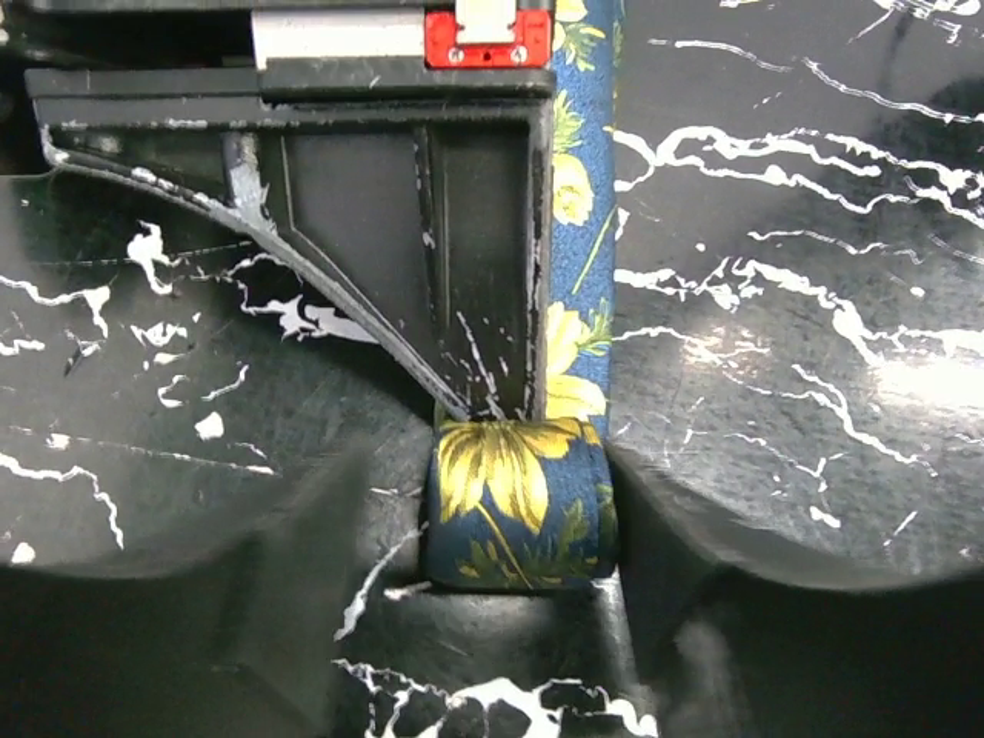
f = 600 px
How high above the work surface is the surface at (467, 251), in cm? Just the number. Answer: 4.7
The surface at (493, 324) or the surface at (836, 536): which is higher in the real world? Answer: surface at (493, 324)
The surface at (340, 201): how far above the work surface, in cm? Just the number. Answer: 4.8
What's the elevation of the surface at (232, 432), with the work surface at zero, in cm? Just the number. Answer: 0.0
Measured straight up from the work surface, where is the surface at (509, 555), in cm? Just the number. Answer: 2.4
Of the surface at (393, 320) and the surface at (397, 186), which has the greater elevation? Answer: surface at (397, 186)
